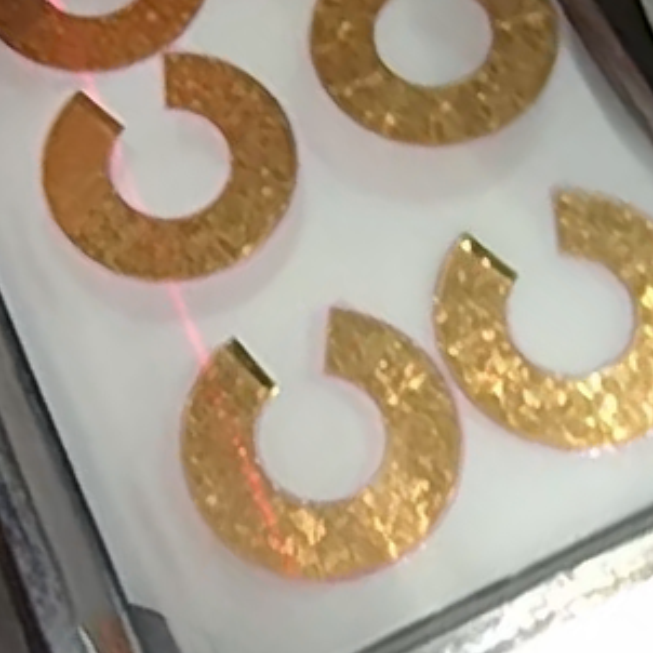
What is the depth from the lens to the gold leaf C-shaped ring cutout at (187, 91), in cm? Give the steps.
Opposite edges: (41, 167), (297, 167)
Actual size across the view ≈ 8.7 cm
Size in the image = 297 − 41 = 256 px
Focal length ≈ 1230 px
Depth = focal length × actual size ÷ size in the image = 1230 × 8.7 ÷ 256 = 41.8 cm
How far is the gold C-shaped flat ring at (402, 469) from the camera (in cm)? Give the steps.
Opposite edges: (180, 444), (461, 444)
Actual size across the view ≈ 8.7 cm
Size in the image = 461 − 180 = 281 px
Depth = focal length × actual size ÷ size in the image = 1230 × 8.7 ÷ 281 = 38.1 cm
